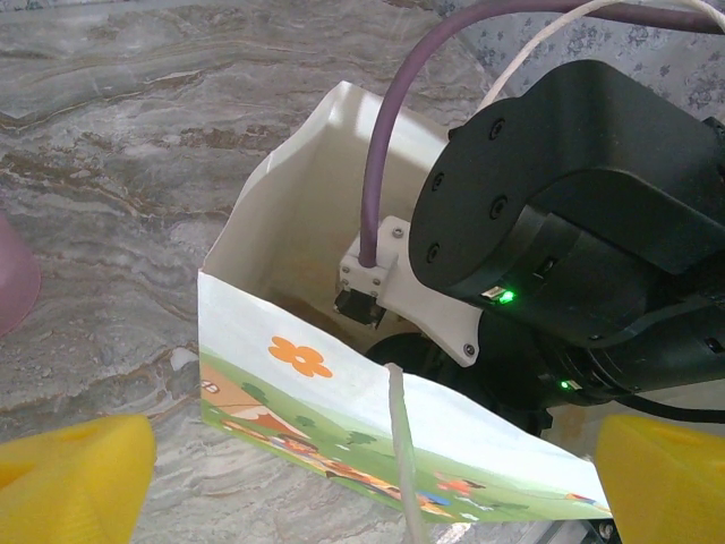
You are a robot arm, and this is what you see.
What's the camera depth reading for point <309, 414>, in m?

Around 0.219 metres.

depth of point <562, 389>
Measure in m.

Around 0.182 metres.

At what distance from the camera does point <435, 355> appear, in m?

Around 0.223 metres.

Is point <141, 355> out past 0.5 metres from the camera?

No.

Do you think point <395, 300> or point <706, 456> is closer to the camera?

Point <706, 456>.

